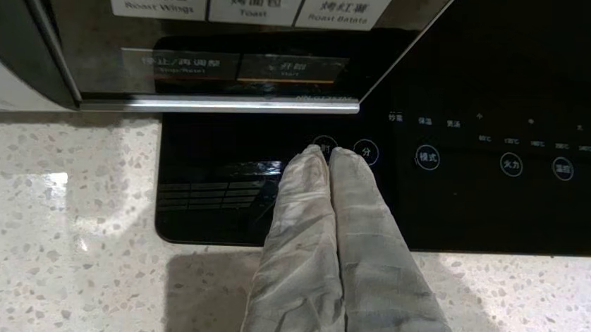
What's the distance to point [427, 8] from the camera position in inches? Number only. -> 4.9
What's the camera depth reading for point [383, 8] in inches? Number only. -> 4.8
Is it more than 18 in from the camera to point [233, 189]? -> No
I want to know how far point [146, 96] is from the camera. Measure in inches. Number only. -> 6.4
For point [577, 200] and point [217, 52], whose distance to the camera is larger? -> point [577, 200]
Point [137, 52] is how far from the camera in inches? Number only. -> 5.2
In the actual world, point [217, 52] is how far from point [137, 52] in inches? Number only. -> 0.9
